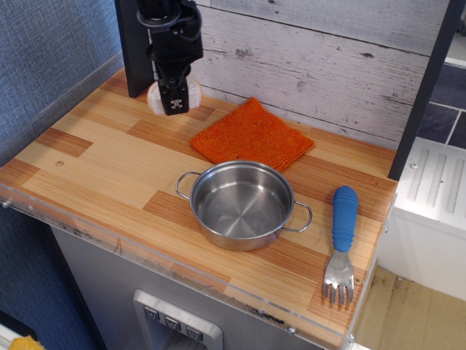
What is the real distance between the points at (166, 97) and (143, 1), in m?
0.093
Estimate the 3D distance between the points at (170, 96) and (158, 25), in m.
0.074
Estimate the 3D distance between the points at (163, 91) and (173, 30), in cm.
6.0
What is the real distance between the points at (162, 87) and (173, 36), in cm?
5.0
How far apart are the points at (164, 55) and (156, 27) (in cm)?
3.6
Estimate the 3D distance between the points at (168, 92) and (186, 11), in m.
0.078
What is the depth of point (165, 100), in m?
0.446
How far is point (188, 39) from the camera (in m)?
0.419
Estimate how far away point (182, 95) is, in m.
0.445
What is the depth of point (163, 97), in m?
0.441
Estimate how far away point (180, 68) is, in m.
0.425
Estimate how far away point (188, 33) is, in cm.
41.3
